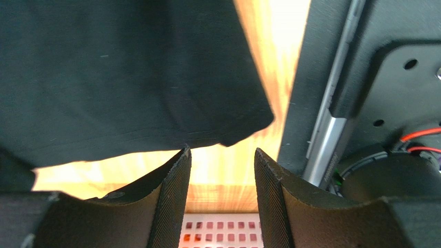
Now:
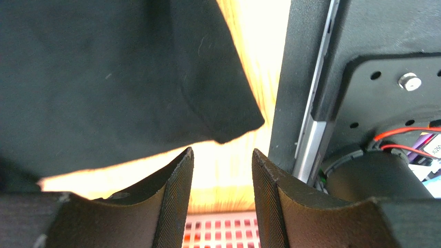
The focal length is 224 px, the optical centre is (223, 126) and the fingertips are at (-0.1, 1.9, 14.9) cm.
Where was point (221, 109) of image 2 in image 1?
[226, 101]
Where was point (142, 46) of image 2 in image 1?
[139, 22]
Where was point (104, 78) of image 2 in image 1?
[99, 57]
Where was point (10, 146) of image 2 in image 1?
[1, 131]
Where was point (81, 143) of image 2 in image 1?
[77, 131]
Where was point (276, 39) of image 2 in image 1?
[294, 18]
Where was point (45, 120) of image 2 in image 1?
[38, 103]
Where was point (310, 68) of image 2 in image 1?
[330, 56]
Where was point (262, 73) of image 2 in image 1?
[276, 57]
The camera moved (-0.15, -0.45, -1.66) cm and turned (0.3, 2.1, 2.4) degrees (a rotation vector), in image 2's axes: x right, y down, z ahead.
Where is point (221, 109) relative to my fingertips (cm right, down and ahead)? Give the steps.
Same point in image 1: (226, 101)
Lens distortion: small
With the camera's turn undone = (226, 101) rotated by (-0.3, -2.1, -2.4) degrees = (217, 102)
Disparity in y = 102 - 109 = -7 px, too small to triangulate
Depth ≈ 16.2 cm
Right of the camera = (x - centre x) · depth / focal length = (221 - 223) · 16.2 / 224 = -0.1 cm
Down from the camera = (y - centre y) · depth / focal length = (109 - 126) · 16.2 / 224 = -1.2 cm
From the fingertips = (right, down, depth) - fingertips = (-0.1, -1.2, 16.2) - (-0.1, 1.9, 14.9) = (0.0, -3.1, 1.3) cm
If I closed now, would that point be between the fingertips? no
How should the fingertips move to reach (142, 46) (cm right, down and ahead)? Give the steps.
Same point in image 1: (139, 22)
Lens distortion: small
With the camera's turn undone = (139, 22) rotated by (-0.3, -2.1, -2.4) degrees = (125, 26)
Disparity in y = 26 - 46 = -20 px
Pixels from centre = 26 - 126 = -100 px
Depth = (focal length · move down - pixels from centre · move ahead) / disparity = (224 · (-0.45) - (-100) · (-1.66)) / (-20) = (-100.8 - 166) / (-20) = -266.8 / (-20) = 13.3 cm
Right of the camera = (x - centre x) · depth / focal length = (142 - 223) · 13.3 / 224 = -4.8 cm
Down from the camera = (y - centre y) · depth / focal length = (46 - 126) · 13.3 / 224 = -4.8 cm
From the fingertips = (right, down, depth) - fingertips = (-4.8, -4.8, 13.3) - (-0.1, 1.9, 14.9) = (-4.7, -6.7, -1.6) cm
If I closed now, would that point be between the fingertips? no
